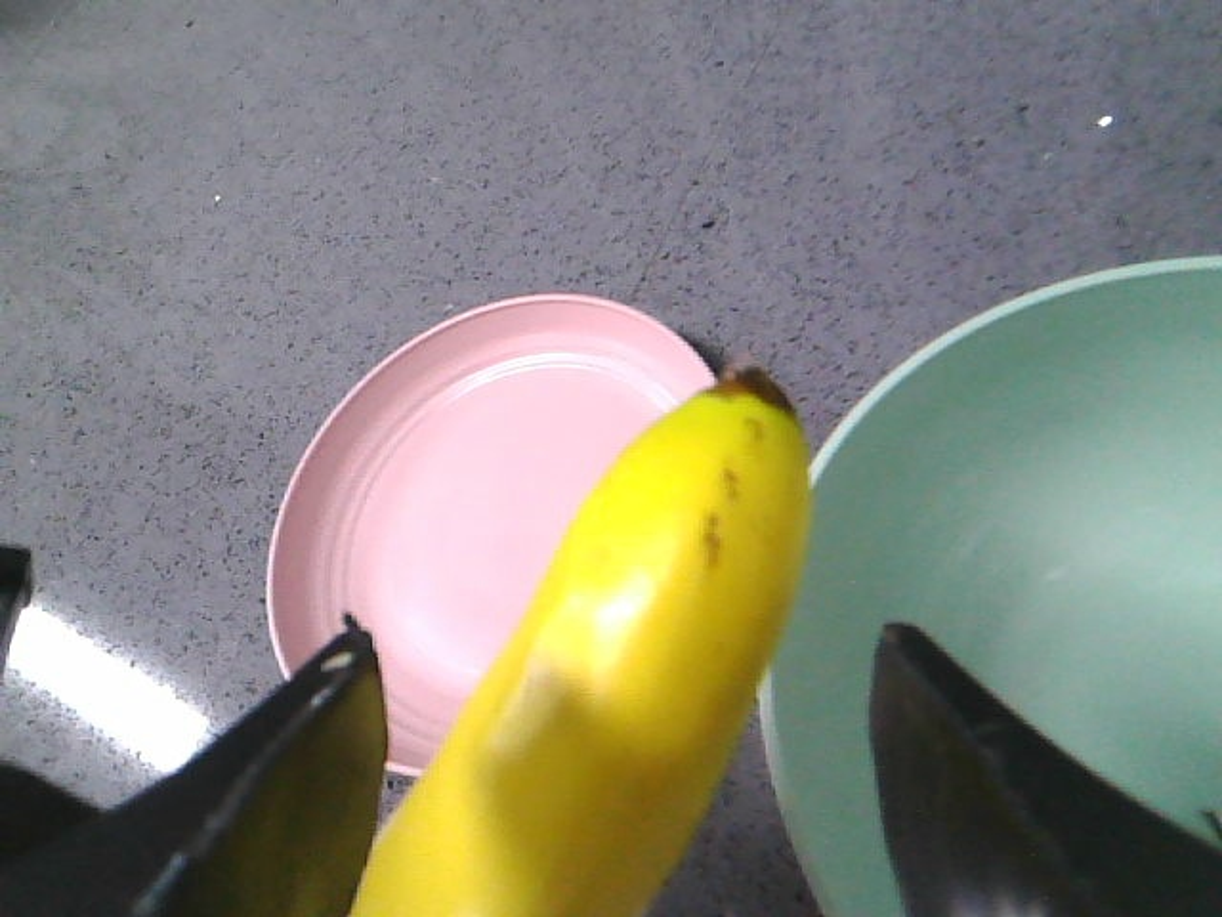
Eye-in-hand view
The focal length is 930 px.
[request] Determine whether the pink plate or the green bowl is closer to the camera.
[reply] the green bowl
